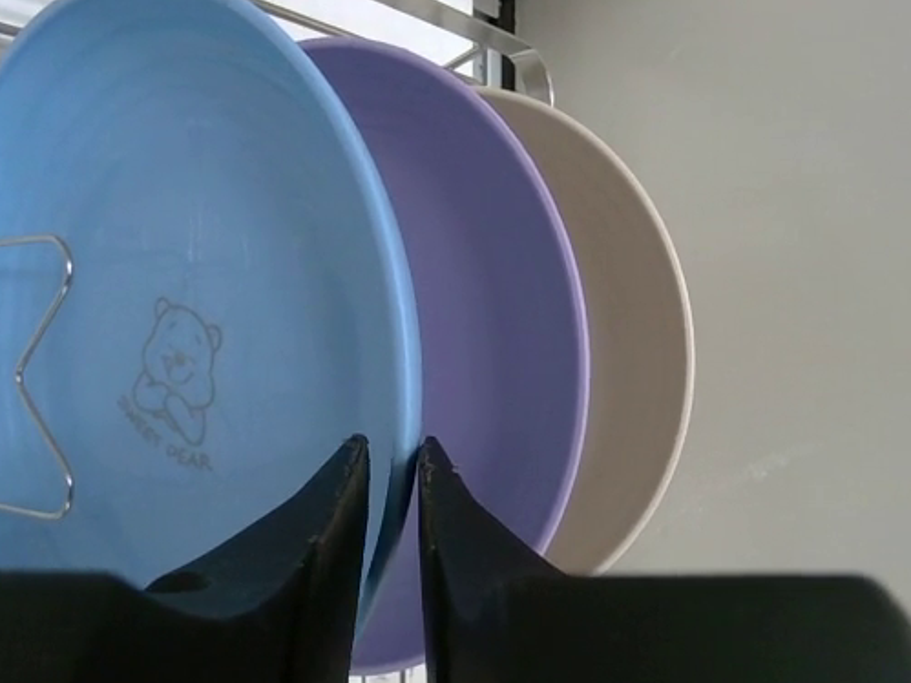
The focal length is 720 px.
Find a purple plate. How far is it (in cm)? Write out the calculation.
Pixel: (488, 252)
Opposite edges: (406, 51), (556, 524)
Size in pixels = sqrt((556 - 406)**2 + (524 - 51)**2) = 496 px
Physical size ~ 13.3 cm
Distance from the camera = focal length * physical size / size in pixels = 720 * 13.3 / 496 = 19.3 cm
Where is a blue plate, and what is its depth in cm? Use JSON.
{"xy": [232, 335], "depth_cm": 18.7}
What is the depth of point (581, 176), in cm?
23.5
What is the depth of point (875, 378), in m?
0.383
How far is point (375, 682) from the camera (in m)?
0.407
